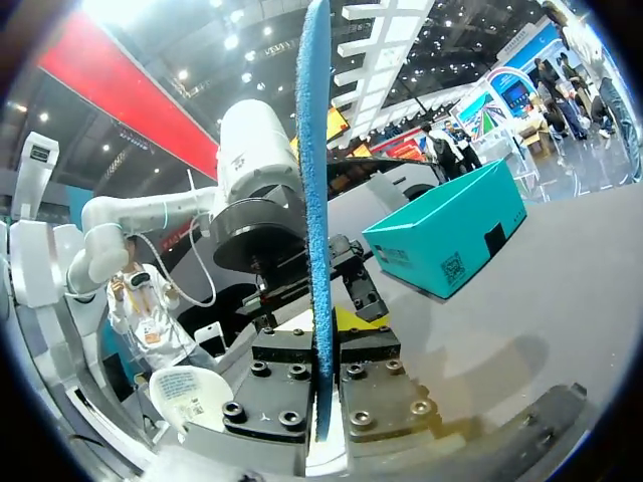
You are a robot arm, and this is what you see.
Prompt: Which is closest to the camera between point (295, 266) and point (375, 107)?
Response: point (295, 266)

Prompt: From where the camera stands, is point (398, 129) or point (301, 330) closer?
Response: point (301, 330)

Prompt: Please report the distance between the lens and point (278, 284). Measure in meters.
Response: 0.200

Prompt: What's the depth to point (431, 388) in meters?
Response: 0.158

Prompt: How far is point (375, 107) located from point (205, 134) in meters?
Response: 5.306

